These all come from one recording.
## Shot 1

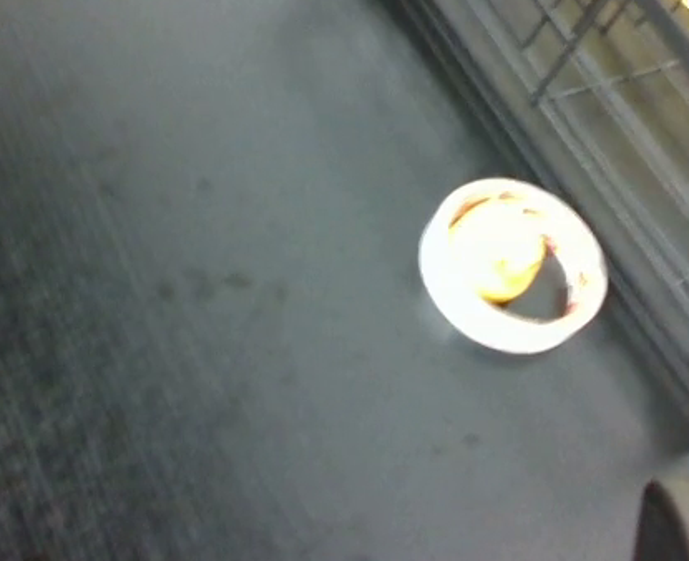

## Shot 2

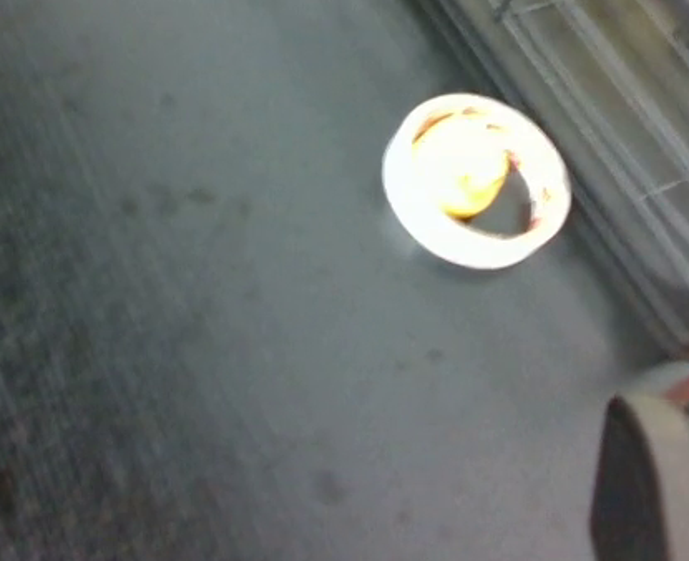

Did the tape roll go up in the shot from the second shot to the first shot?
No

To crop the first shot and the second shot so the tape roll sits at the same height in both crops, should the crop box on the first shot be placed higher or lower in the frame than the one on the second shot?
Lower

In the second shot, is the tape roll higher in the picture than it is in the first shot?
Yes

